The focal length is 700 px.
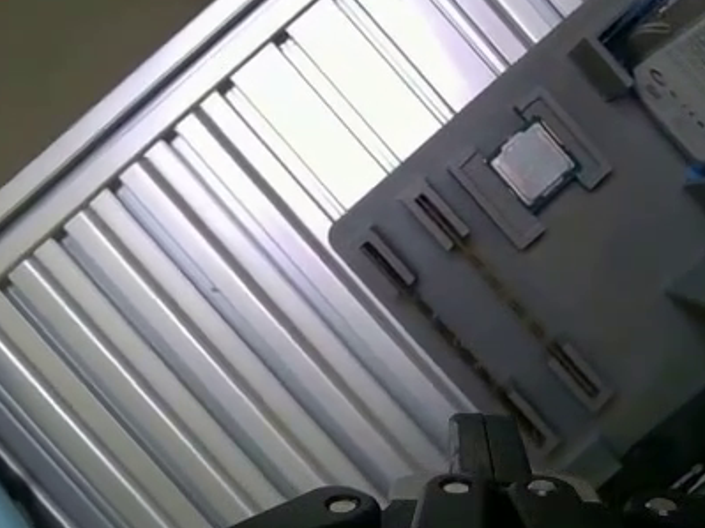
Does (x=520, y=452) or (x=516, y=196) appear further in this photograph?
(x=516, y=196)

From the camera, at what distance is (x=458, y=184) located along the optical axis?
1.169 ft

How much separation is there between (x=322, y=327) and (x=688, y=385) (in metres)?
0.196

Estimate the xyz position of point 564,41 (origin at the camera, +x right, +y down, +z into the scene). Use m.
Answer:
(0.111, -0.116, 0.349)

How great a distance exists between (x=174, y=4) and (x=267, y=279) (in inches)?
26.12

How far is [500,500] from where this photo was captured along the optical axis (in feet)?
0.397

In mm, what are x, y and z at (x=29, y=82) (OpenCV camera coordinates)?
(-421, -240, 951)

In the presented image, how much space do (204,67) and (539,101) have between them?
17.8cm

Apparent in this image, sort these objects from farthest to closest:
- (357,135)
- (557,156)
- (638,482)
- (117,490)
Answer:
(117,490) → (357,135) → (557,156) → (638,482)

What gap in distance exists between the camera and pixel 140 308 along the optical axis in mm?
390

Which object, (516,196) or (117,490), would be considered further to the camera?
(117,490)

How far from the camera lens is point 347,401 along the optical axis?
0.382 meters

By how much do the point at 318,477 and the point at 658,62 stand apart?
0.892ft

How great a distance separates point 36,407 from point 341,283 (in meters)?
0.178

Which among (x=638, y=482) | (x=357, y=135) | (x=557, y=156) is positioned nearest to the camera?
(x=638, y=482)

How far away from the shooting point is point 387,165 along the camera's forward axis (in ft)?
1.214

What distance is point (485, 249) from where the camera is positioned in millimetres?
359

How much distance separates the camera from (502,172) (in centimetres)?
34.8

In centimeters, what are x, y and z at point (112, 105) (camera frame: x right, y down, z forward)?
(-12.6, -8.5, 38.0)

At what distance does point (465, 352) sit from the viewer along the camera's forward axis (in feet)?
1.200

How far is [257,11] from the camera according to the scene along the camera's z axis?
37.4 centimetres

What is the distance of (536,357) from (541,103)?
0.434 feet

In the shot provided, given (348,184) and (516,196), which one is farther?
(348,184)
